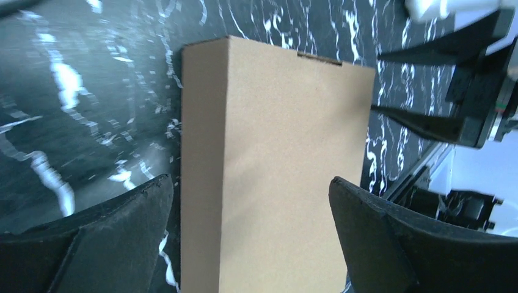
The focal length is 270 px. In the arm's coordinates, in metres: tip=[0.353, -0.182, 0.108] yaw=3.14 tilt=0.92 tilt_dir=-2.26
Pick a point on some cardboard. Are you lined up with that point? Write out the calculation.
Cardboard: at (275, 102)
Where the gripper would land if lowered straight down: (210, 164)
Error right in the image: about 0.048 m
Error up in the image: about 0.042 m
Image right, in the arm's axes = (cos(yaw), sin(yaw)) = (cos(3.14), sin(3.14)) = (-1.000, 0.002)
Image up, in the arm's axes = (-sin(yaw), cos(yaw)) = (-0.002, -1.000)
Move = error right * image right + error up * image up = 0.048 * (-1.000, 0.002) + 0.042 * (-0.002, -1.000) = (-0.048, -0.042) m
New position = tip + move = (0.353, -0.182) + (-0.048, -0.042) = (0.305, -0.224) m
Length of the move = sqrt((-0.048)^2 + (-0.042)^2) = 0.064 m
Lined up (within 0.02 m)? 0.064 >= 0.02, so no
